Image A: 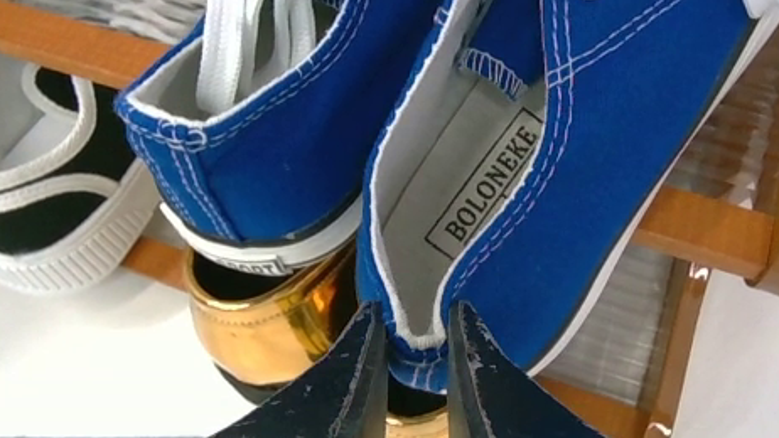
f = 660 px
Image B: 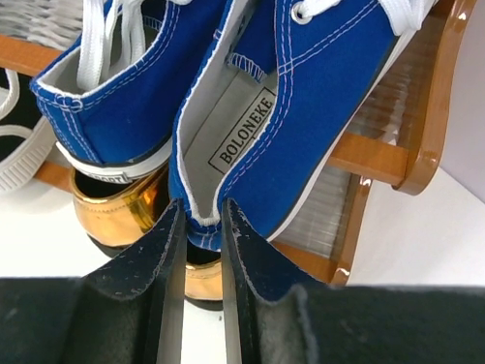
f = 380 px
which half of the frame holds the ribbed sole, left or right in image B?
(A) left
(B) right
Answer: (A) left
